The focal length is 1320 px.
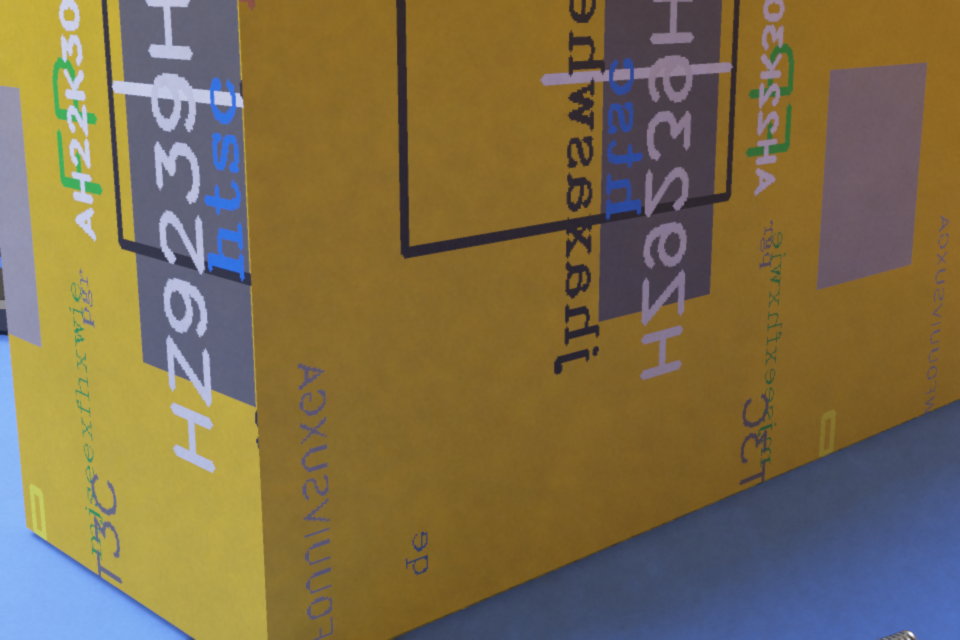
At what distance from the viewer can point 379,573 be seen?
0.502 ft

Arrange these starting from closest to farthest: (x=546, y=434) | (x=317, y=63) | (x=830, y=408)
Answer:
1. (x=317, y=63)
2. (x=546, y=434)
3. (x=830, y=408)

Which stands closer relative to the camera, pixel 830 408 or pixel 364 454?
pixel 364 454

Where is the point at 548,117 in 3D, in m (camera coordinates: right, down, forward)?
(0.008, -0.024, 0.158)

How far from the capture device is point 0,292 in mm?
300

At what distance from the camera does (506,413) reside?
163mm

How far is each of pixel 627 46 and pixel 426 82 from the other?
0.033 metres

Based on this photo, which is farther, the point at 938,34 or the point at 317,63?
the point at 938,34

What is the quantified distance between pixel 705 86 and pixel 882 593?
70mm

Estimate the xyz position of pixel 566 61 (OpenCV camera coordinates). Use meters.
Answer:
(0.010, -0.031, 0.159)

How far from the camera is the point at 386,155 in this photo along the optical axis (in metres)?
0.143

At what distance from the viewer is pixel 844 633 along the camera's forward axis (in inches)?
6.24

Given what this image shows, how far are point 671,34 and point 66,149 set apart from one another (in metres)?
0.077

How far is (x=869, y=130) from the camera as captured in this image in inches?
8.19

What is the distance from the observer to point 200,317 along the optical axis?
142mm

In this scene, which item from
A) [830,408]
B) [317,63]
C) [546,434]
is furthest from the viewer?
[830,408]

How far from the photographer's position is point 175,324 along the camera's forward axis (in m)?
0.146

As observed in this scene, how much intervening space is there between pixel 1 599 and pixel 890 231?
147 millimetres

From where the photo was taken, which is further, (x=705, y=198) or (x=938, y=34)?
(x=938, y=34)

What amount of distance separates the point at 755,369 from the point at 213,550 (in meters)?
0.089

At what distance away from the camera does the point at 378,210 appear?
143 mm

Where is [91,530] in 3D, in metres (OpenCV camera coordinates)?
(-0.051, 0.027, 0.172)
